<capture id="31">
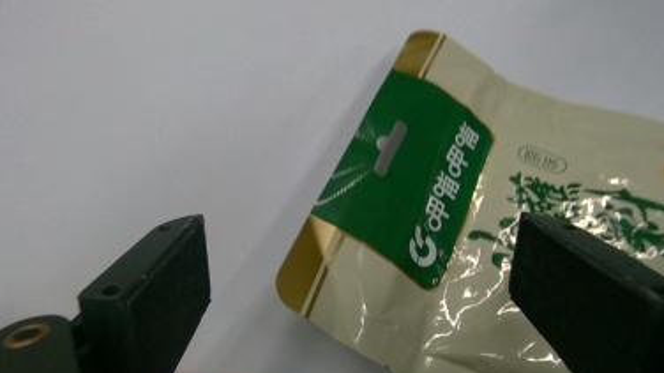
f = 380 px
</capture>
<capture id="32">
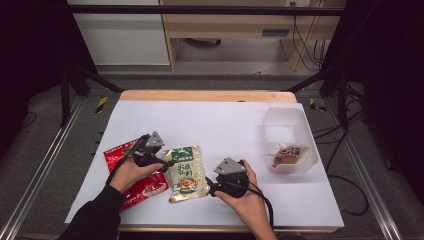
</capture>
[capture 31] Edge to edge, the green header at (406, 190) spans 49 millimetres.
